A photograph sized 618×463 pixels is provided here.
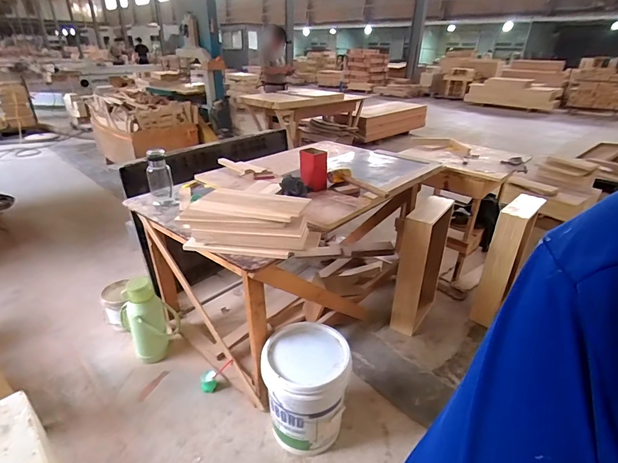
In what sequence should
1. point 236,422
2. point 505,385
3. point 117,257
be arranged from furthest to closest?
point 117,257 → point 236,422 → point 505,385

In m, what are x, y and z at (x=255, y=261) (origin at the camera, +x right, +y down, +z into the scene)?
(-0.160, 0.089, 1.069)

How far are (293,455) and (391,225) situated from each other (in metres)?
1.836

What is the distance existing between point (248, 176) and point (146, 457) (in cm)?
116.2

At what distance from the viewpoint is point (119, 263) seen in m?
2.323

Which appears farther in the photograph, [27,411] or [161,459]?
[161,459]

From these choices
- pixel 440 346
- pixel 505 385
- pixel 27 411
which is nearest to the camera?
pixel 505 385

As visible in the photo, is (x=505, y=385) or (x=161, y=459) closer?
(x=505, y=385)

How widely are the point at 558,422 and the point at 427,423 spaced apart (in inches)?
58.47

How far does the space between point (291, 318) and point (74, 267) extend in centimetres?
133.9

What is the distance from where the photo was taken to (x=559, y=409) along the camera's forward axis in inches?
5.51

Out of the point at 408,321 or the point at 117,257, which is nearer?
the point at 408,321

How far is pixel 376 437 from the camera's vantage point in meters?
1.361

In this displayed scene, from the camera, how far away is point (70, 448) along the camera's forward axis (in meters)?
1.240

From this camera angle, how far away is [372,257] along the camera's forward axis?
2.259 metres

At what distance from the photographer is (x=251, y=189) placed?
1.544 metres

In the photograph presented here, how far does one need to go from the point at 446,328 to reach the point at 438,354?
0.675ft

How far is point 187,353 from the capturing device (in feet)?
5.292

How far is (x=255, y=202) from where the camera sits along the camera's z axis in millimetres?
1085

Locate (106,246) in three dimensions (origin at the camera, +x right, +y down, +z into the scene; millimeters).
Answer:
(-1349, 102, 2373)

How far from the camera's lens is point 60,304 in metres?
1.994

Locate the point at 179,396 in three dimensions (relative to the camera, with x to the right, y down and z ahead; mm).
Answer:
(-524, 666, 1443)

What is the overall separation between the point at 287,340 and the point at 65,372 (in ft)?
3.334
